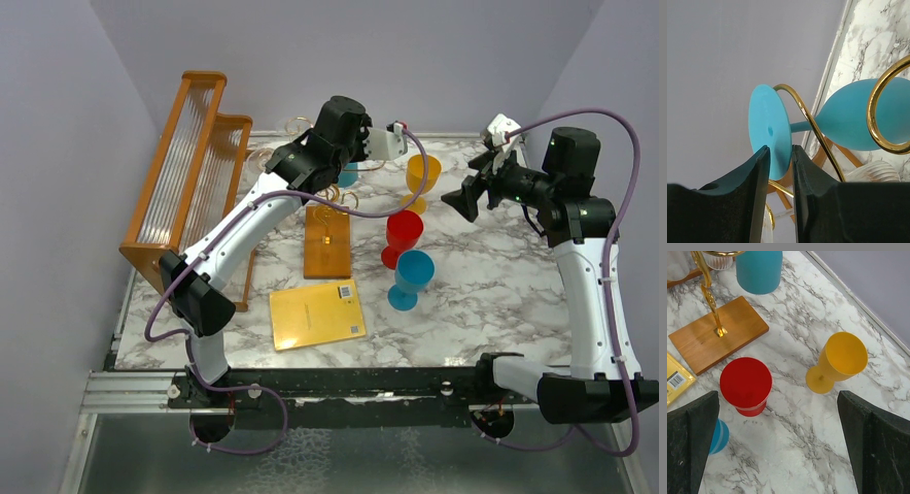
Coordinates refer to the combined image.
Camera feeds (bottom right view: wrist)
Input: Check the distance from my fingertips to the bowl at (758, 266). Answer in millimetres.
Output: About 252 millimetres.
